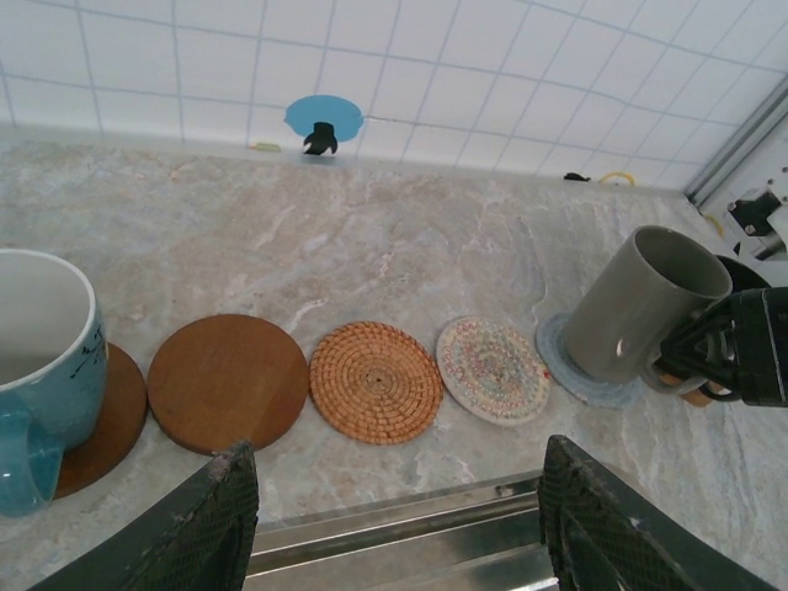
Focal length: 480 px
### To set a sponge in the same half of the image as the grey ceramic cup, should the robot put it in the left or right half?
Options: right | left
right

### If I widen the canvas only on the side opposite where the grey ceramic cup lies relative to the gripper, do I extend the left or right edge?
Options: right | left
left

